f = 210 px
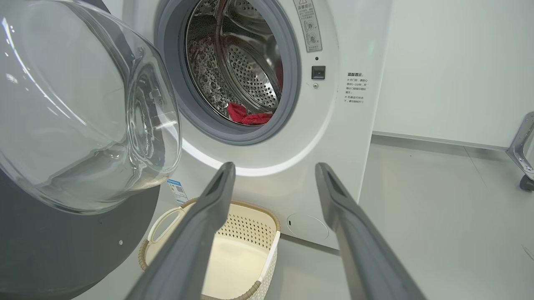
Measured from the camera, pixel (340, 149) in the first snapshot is 352 mm away.
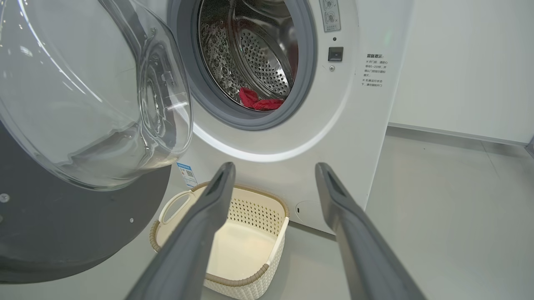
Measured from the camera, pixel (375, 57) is 270 mm away.
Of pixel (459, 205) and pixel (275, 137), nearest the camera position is pixel (275, 137).
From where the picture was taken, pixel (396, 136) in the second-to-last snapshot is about 876 mm away.
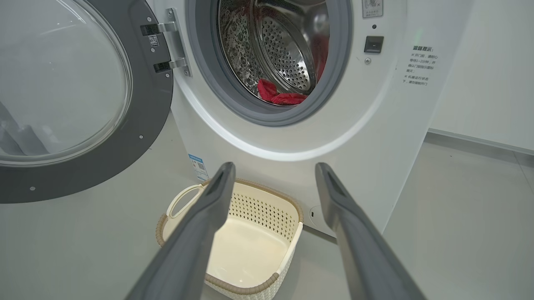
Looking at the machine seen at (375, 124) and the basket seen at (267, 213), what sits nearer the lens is the machine.
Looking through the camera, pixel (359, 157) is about 337 mm away.
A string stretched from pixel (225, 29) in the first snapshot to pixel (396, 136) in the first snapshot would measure 800 mm.
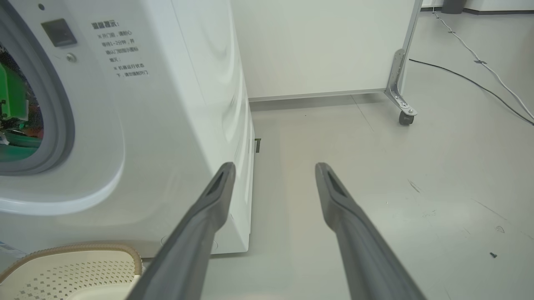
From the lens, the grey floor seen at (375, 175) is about 575 mm away.
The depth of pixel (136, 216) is 316 mm.
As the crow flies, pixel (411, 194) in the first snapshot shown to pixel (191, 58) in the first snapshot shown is 818 mm.
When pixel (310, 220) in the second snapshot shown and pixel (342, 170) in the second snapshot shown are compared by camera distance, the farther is pixel (310, 220) in the second snapshot shown.
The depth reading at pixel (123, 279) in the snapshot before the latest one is 457 mm.
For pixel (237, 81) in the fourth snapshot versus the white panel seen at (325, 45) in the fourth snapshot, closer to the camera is pixel (237, 81) in the fourth snapshot.
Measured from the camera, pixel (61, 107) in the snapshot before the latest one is 308 mm away.
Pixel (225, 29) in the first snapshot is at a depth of 669 mm.
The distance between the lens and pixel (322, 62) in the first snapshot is 308 mm.
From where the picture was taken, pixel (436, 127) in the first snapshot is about 792 mm away.
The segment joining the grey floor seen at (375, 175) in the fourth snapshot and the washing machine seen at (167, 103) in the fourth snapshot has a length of 568 mm.
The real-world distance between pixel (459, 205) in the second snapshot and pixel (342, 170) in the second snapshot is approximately 480 mm.
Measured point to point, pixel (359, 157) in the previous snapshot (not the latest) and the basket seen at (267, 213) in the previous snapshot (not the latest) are 275 mm apart.
